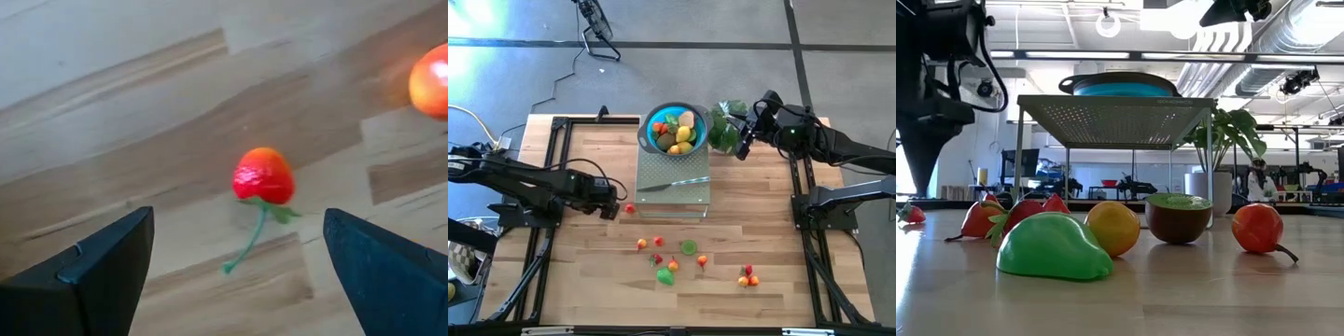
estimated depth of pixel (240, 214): 145 mm
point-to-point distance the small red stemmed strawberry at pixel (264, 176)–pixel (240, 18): 63 mm
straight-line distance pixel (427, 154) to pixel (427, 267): 101 mm
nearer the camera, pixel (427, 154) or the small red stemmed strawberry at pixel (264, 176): the small red stemmed strawberry at pixel (264, 176)
